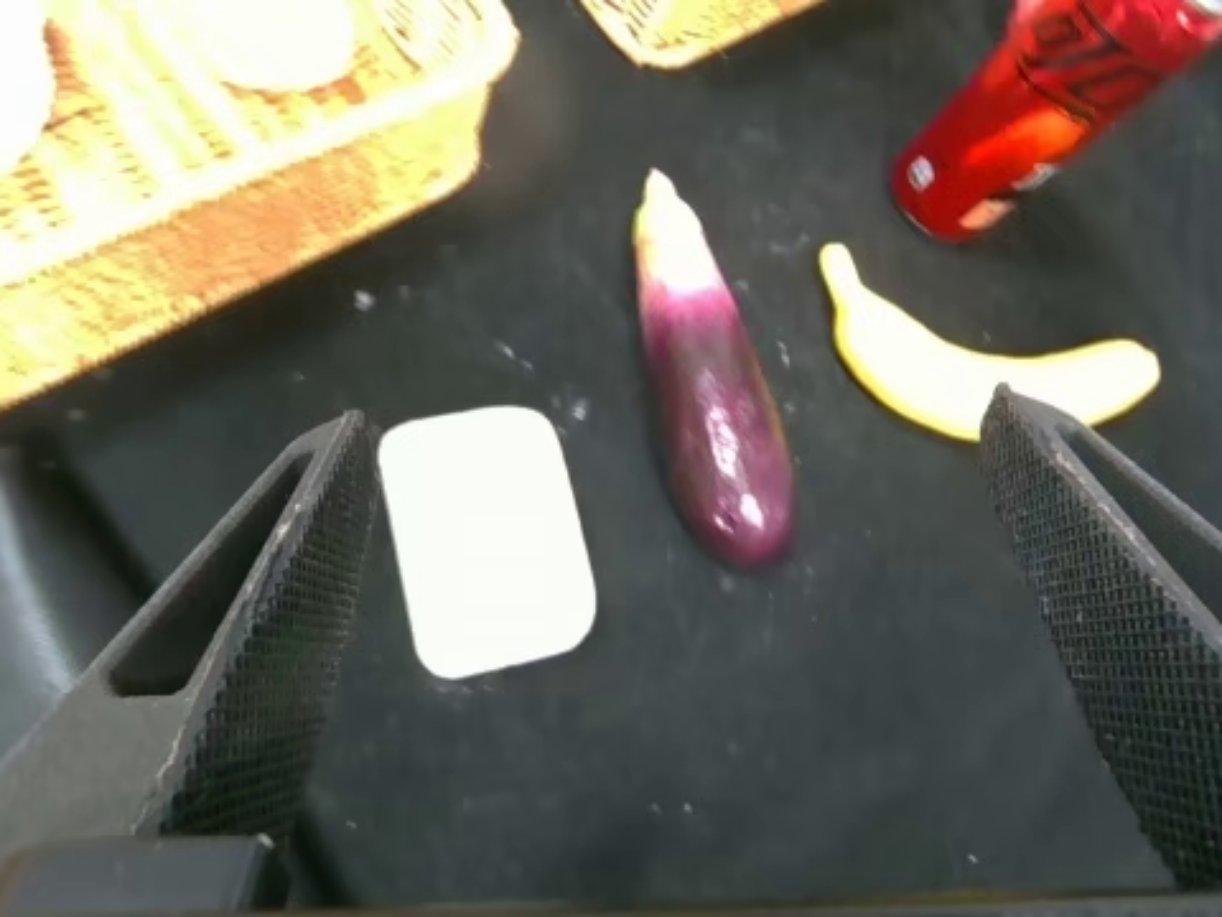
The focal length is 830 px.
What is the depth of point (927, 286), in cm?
40.1
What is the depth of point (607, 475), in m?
0.32
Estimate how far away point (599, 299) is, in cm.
33.9
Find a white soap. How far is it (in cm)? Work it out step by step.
Pixel: (477, 475)
Edges: (464, 413), (513, 663)
Size in pixels = √((513 - 464)² + (663 - 413)²) = 255 px
Real size ≈ 8.5 cm
Distance = focal length × real size / size in pixels = 830 × 8.5 / 255 = 27.7 cm
